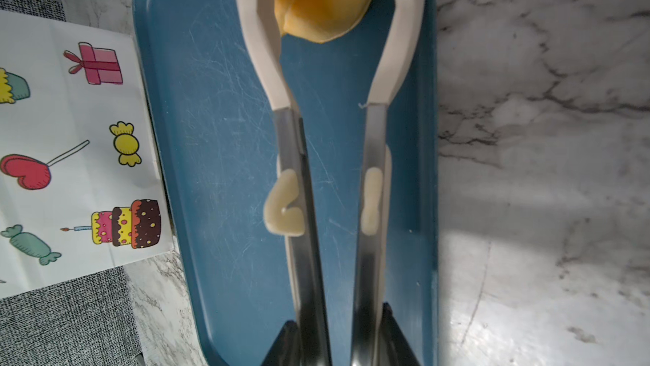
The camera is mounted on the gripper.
**Turning the camera which way, left or right, would succeed in moving the blue tray located at (223, 173) toward the centre of the frame?**
Left.

**The blue tray located at (223, 173) lands on which side, right or left, if the image is flipped side-to-side?**
Right.

